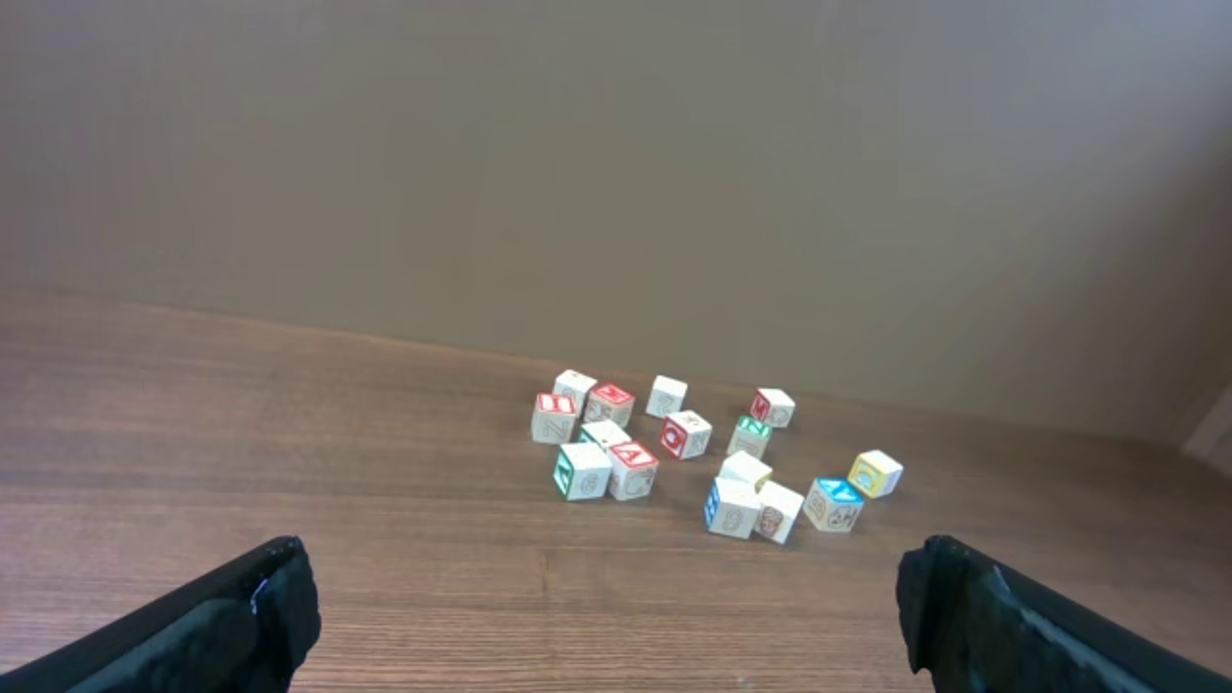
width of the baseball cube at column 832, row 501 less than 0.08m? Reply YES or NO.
YES
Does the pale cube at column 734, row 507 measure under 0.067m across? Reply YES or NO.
YES
